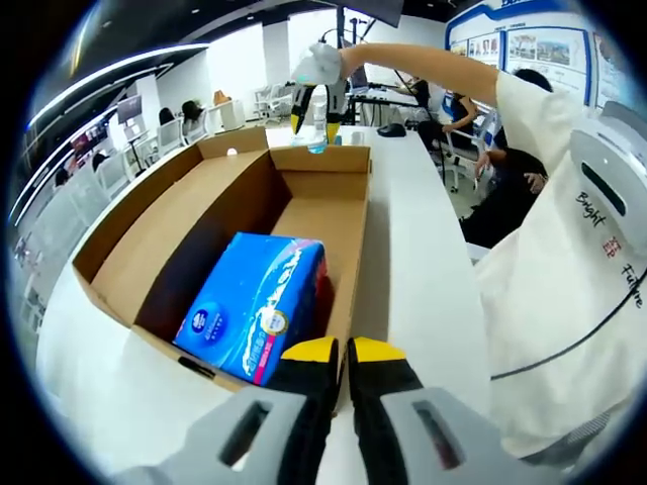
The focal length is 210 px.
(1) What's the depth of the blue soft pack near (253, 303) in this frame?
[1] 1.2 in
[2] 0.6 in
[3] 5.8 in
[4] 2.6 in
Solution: 3
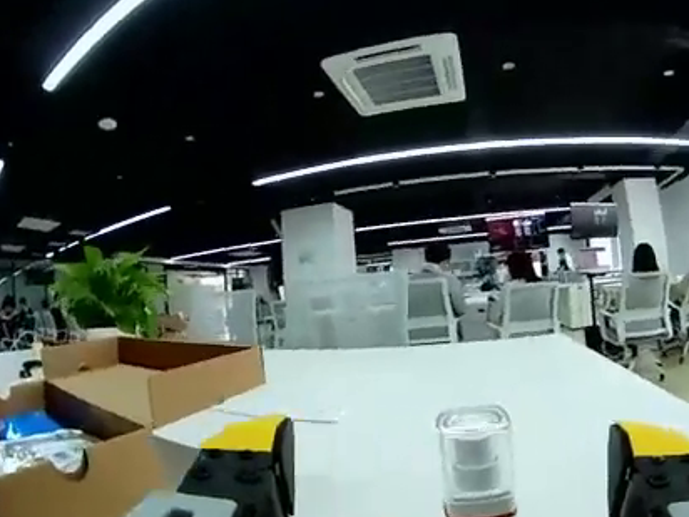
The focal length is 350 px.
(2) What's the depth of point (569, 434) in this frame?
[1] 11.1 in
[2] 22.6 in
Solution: 1
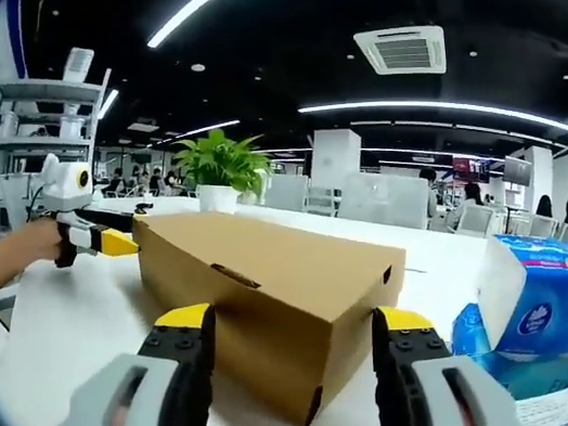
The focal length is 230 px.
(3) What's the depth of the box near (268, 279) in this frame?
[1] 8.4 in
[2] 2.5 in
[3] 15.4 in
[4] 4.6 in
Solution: 4
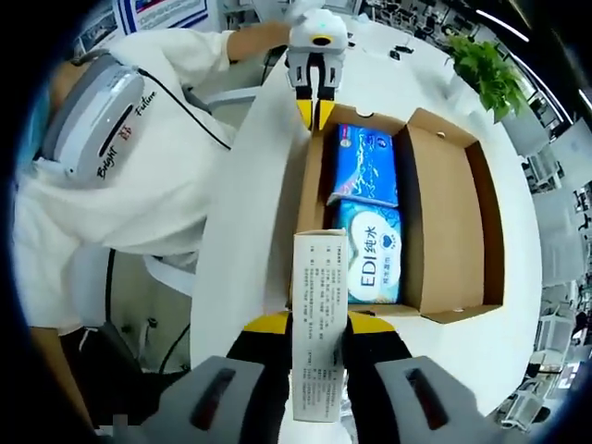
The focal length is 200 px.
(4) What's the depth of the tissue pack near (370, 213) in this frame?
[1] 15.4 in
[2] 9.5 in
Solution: 2
